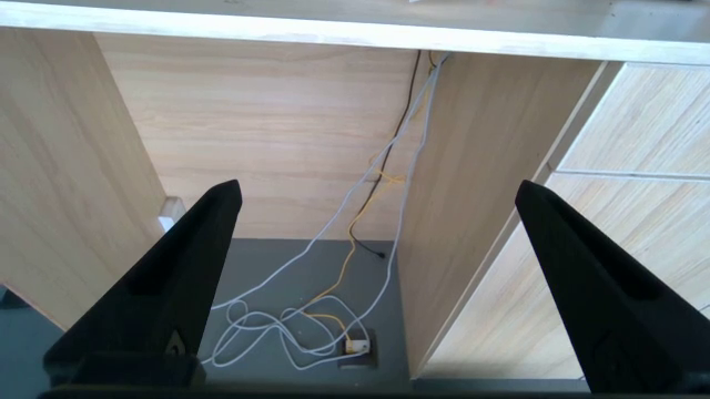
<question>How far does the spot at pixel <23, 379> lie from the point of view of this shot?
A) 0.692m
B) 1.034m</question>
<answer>B</answer>
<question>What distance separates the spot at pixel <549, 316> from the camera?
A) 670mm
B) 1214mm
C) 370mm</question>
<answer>A</answer>
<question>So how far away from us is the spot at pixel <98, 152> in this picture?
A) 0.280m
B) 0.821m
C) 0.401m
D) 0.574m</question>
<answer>B</answer>
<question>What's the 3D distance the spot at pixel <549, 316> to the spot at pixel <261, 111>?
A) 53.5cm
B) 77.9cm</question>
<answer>B</answer>
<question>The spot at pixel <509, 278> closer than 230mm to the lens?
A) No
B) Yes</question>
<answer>A</answer>
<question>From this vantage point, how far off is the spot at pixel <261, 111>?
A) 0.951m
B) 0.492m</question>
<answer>A</answer>
